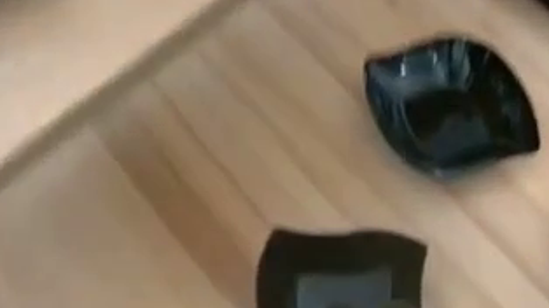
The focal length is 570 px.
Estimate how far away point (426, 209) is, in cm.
33.3
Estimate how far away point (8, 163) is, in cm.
20.7
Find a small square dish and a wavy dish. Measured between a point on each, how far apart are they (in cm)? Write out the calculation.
Small square dish: at (339, 284), depth ~ 31.7 cm
Wavy dish: at (448, 104), depth ~ 32.9 cm
Gap across the image ~ 12.1 cm
Depth gap = 32.9 - 31.7 = 1.2 cm
Straight-line distance = sqrt(gap across the image**2 + depth gap**2) = sqrt(12.1**2 + 1.2**2) = 12.2 cm
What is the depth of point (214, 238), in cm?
34.9
